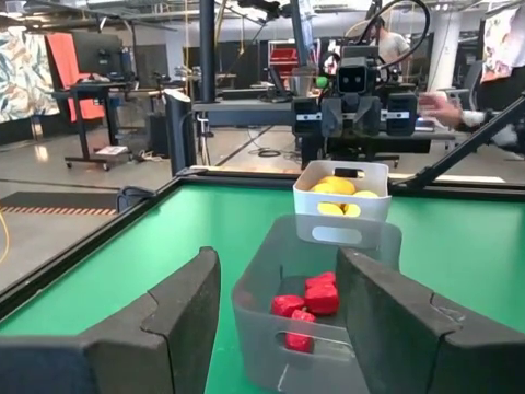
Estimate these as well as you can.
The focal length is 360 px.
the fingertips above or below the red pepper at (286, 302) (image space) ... above
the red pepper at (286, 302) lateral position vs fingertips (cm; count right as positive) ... 3
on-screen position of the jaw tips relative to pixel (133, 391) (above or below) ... above
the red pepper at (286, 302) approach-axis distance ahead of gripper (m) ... 0.20
